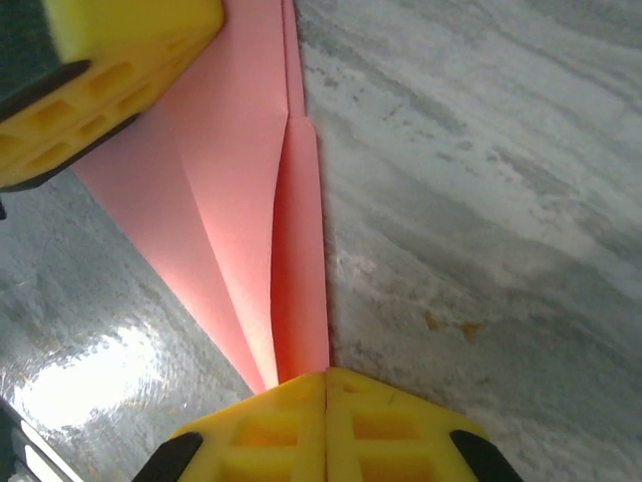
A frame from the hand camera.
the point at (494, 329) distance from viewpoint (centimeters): 7.7
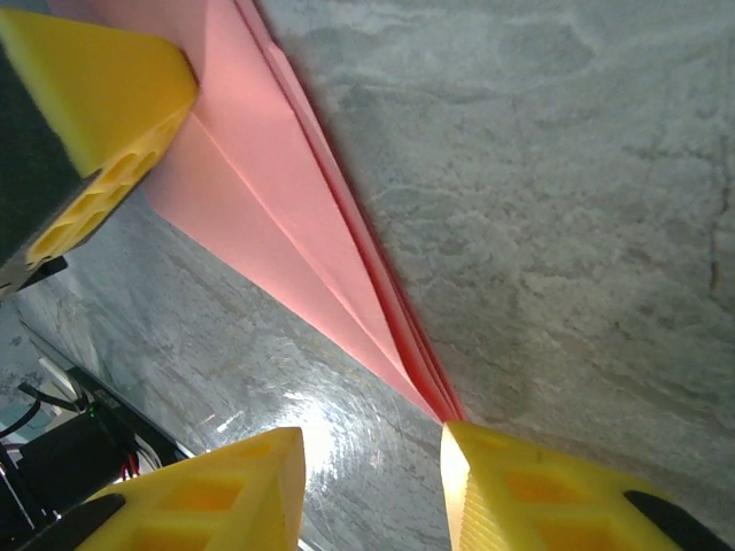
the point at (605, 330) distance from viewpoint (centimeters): 7.3
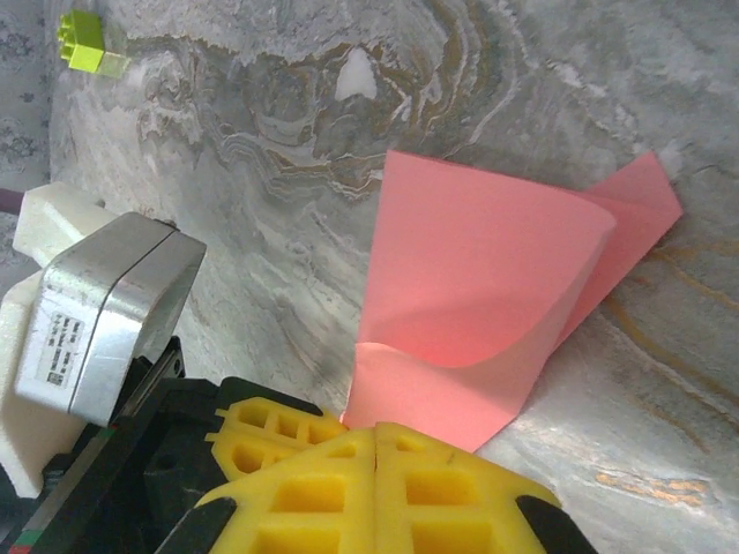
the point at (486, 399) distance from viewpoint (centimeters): 12.8
